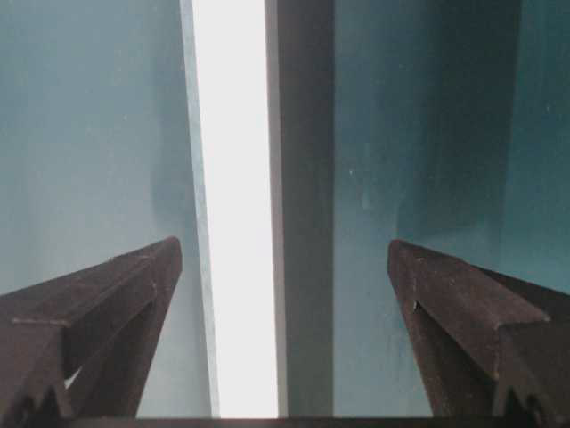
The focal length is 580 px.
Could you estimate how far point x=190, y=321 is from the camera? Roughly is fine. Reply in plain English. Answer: Maybe 187 millimeters.
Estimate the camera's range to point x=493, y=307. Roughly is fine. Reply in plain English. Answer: The camera is 93 millimeters from point x=493, y=307.
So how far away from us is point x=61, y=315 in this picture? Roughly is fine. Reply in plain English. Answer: About 88 millimeters from the camera.
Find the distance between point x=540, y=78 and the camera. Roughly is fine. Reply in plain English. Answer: Its depth is about 157 millimeters.
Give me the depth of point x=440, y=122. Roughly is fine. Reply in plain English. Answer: 163 millimeters or so.
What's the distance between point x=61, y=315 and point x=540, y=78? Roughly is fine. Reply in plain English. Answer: They're about 136 millimeters apart.
